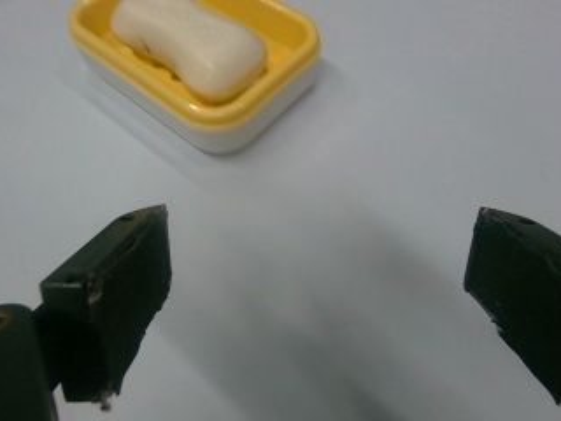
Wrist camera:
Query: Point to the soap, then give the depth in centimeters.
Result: column 193, row 42, 19.6 centimeters
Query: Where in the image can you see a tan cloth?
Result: I can't tell, because I don't see any tan cloth.
